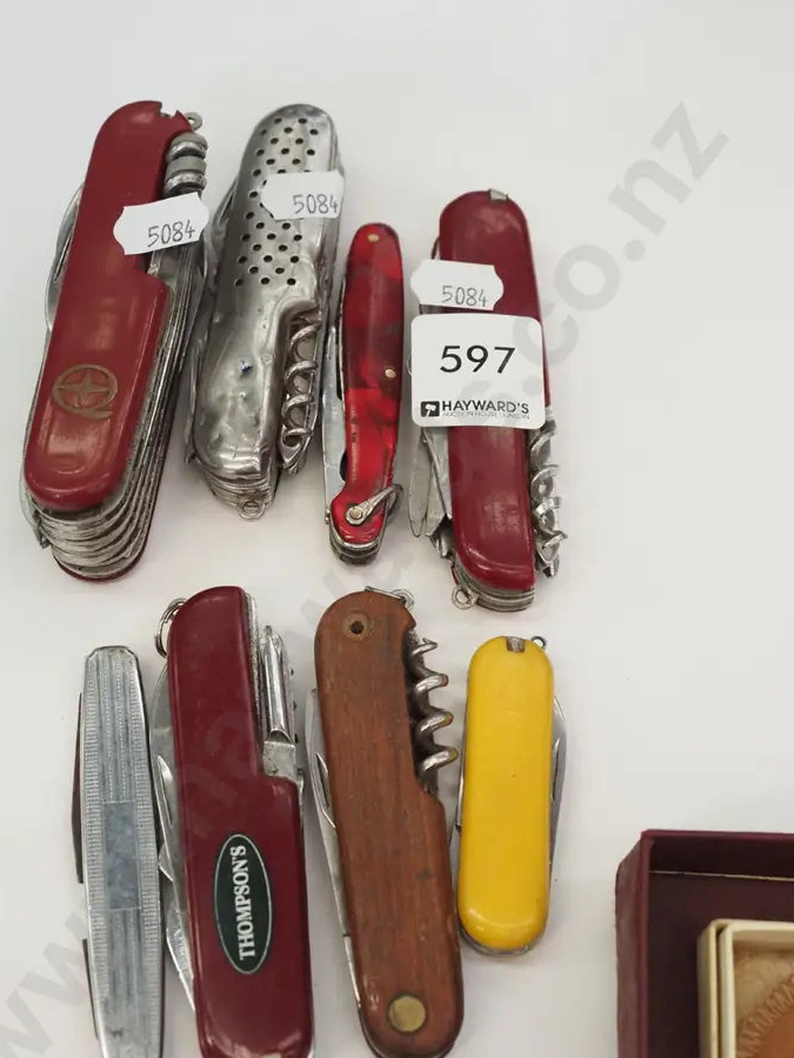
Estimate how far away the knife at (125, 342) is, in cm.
35.8
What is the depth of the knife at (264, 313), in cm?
36.7
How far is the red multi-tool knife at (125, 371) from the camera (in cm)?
35.8
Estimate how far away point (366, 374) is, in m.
0.348
